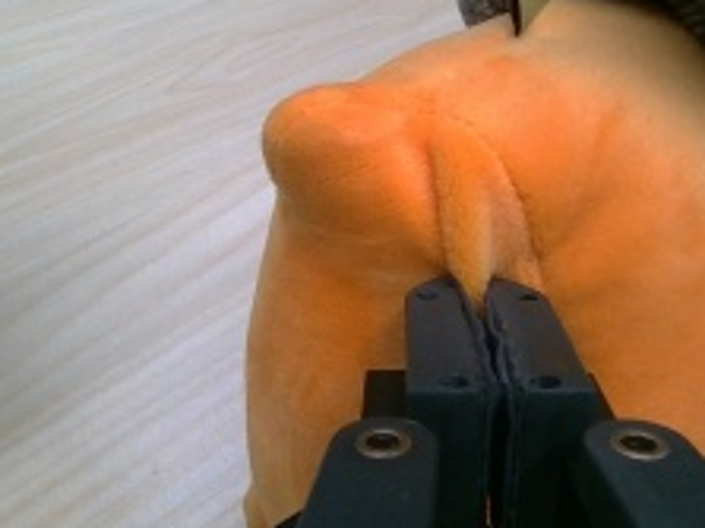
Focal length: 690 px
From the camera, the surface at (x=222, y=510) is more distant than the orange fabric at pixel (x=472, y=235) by 7.6 centimetres.
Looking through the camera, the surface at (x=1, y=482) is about 17.9 centimetres away.
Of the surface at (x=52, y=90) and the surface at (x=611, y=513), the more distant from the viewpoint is the surface at (x=52, y=90).
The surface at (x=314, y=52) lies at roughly 30.4 centimetres from the camera.
